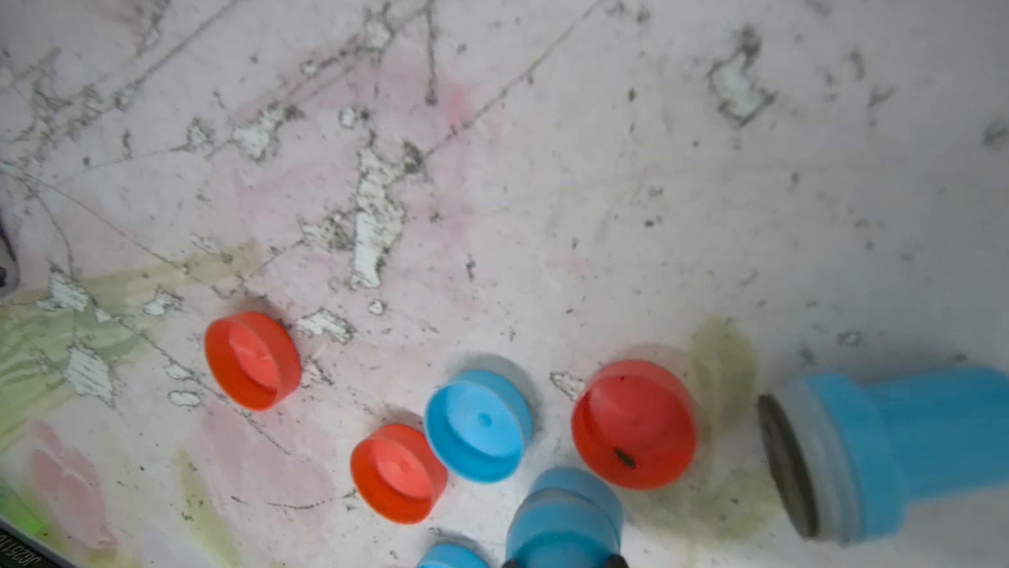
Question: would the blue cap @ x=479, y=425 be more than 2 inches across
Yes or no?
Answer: No.

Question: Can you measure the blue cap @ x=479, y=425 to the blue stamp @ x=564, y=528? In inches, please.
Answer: Straight line: 1.3 inches.

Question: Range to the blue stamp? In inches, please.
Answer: 3.7 inches from the camera.

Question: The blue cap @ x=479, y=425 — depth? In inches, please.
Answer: Depth: 4.3 inches.

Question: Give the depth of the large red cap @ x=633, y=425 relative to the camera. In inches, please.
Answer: I'd say 3.8 inches.

